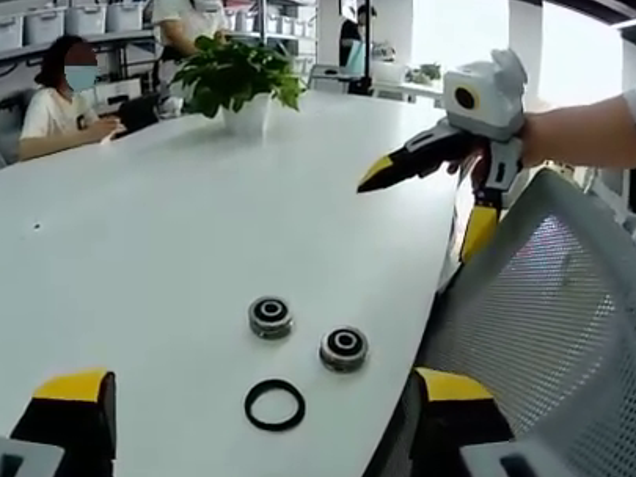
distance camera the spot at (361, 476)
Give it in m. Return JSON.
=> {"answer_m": 0.192}
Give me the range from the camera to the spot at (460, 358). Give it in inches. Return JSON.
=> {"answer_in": 10.5}
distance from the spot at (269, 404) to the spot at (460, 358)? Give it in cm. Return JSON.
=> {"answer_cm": 17.0}
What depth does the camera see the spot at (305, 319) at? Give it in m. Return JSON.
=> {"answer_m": 0.327}
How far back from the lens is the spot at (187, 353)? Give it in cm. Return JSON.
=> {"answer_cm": 27.4}
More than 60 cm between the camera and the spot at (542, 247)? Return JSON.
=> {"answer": false}
